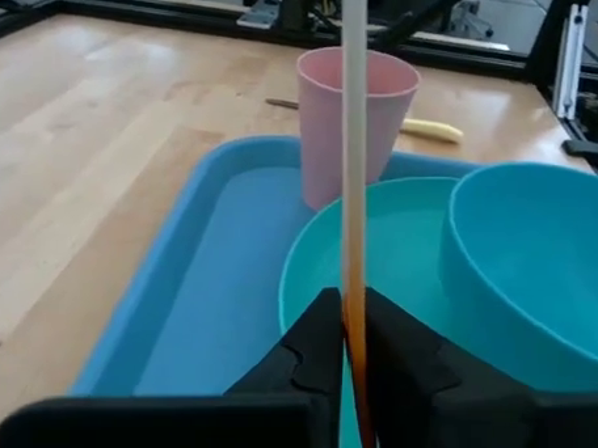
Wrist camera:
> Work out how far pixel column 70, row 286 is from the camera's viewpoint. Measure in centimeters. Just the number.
25.7
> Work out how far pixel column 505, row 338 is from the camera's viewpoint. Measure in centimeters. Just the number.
16.6
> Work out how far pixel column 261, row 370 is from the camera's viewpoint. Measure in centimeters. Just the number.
6.5
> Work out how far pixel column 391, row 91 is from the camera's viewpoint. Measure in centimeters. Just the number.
29.9
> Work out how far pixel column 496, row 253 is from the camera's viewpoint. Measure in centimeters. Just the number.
24.5
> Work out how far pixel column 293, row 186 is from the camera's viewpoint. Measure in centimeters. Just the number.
34.9
